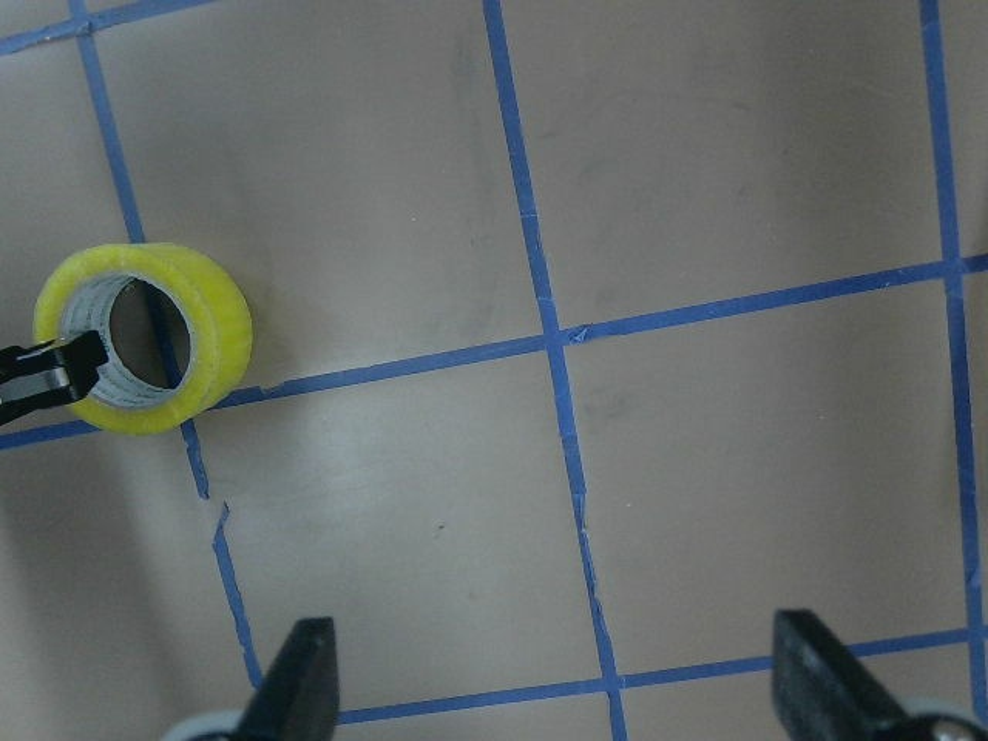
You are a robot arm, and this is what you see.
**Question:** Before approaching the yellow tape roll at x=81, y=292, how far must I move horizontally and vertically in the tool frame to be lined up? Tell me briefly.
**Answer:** Shift 25.6cm left and 7.4cm up.

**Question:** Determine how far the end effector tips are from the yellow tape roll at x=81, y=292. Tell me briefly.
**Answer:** Distance is 37.7cm.

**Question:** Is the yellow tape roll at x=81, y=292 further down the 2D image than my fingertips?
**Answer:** No.

